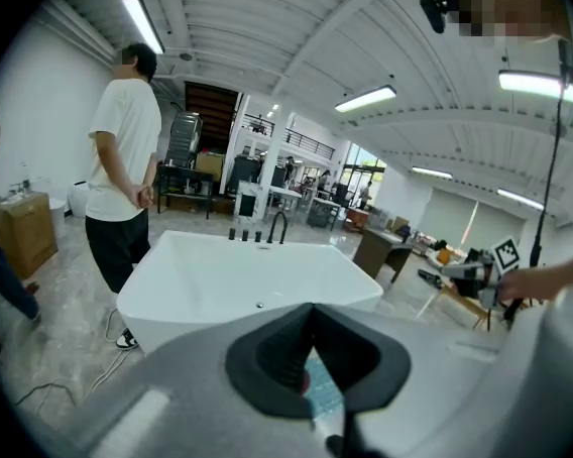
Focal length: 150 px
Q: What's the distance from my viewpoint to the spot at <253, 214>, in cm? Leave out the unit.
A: 348.4
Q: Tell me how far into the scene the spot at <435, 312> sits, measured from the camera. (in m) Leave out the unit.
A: 1.800
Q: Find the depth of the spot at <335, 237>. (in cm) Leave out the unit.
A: 427.7
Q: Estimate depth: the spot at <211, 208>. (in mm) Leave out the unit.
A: 3611
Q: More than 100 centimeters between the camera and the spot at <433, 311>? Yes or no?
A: yes
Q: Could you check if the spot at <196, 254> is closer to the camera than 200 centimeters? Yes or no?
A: yes
